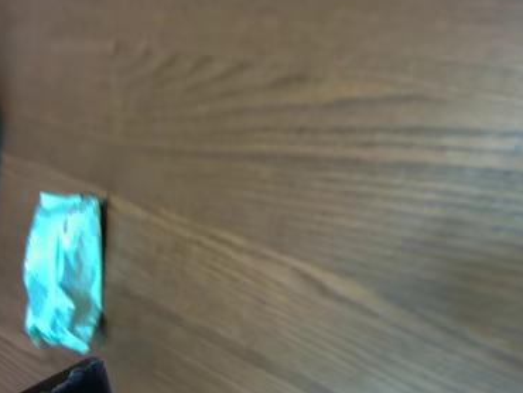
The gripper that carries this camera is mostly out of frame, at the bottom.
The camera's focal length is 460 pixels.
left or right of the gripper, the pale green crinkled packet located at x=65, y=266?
left
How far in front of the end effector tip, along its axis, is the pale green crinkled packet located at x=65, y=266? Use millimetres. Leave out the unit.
239
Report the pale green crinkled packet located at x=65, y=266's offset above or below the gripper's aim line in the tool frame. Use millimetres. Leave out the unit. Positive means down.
114
